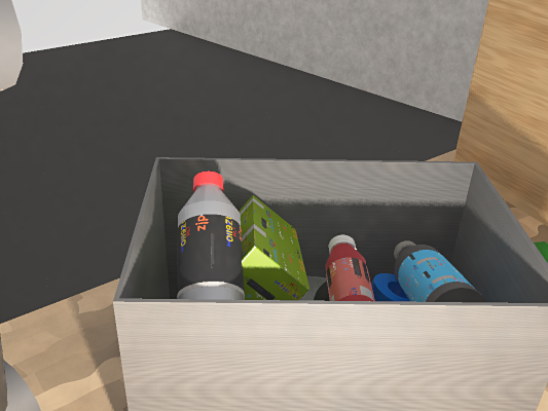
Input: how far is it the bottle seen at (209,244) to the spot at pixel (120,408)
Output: 10.0 inches.
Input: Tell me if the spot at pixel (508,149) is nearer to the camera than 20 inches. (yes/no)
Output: No.
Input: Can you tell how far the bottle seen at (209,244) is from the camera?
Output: 21.0 inches.
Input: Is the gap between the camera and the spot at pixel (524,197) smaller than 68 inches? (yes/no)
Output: Yes.
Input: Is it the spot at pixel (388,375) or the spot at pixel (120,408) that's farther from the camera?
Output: The spot at pixel (120,408).
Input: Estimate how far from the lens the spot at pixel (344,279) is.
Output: 23.8 inches.
